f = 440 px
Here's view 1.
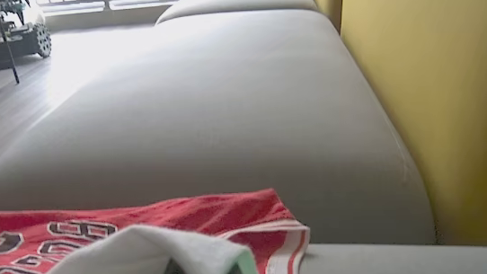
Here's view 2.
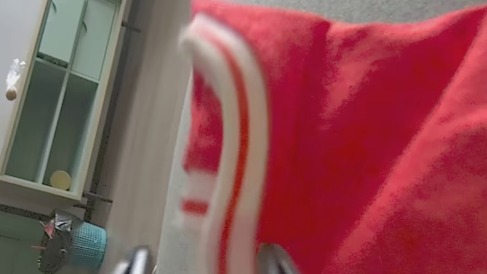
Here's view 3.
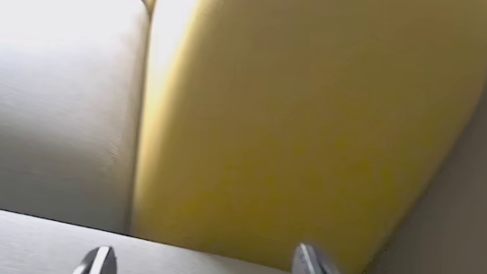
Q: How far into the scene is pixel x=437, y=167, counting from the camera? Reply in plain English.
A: 47.9 cm from the camera.
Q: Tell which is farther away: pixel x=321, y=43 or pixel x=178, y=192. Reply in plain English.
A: That's pixel x=178, y=192.
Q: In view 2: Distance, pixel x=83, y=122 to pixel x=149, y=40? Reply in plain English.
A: It's about 52.7 cm.
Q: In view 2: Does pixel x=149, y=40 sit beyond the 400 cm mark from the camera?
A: no
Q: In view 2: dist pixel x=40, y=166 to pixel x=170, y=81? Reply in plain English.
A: My estimate is 89.5 cm.
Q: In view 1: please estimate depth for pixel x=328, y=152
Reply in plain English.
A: I'd say 52.5 cm.
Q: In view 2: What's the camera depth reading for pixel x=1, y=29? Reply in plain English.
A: Roughly 228.7 cm.
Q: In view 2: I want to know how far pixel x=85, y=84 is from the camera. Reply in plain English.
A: Roughly 215.4 cm.
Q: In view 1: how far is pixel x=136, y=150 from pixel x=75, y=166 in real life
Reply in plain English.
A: My estimate is 7.7 cm.
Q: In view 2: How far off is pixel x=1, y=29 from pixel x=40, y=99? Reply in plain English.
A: Straight line: 49.1 cm.
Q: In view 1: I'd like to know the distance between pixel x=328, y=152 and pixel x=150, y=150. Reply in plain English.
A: 21.1 cm
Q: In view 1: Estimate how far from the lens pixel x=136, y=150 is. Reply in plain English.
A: About 54.5 cm.
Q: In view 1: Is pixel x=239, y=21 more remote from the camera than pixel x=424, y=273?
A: yes
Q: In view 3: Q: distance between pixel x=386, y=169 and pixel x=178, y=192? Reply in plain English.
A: My estimate is 21.9 cm.
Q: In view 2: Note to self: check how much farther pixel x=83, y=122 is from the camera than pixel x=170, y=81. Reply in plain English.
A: That's about 48.3 cm.
